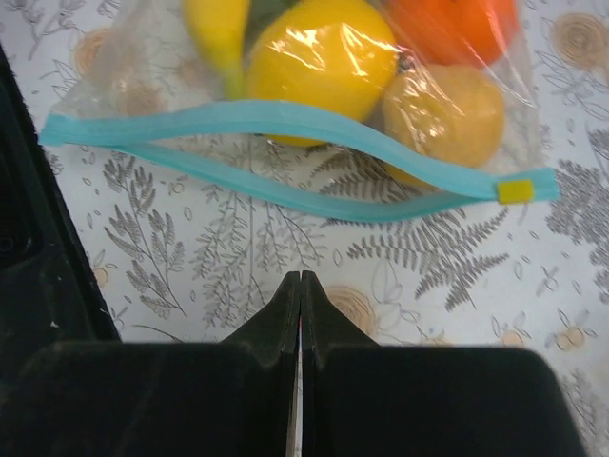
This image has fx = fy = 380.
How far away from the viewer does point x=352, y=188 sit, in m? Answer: That's 0.22 m.
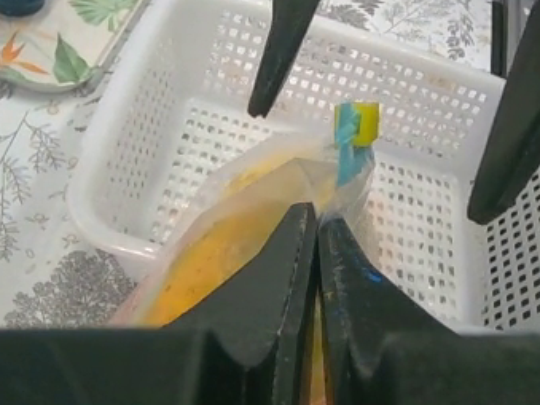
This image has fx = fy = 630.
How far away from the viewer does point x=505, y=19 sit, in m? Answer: That's 0.82 m.
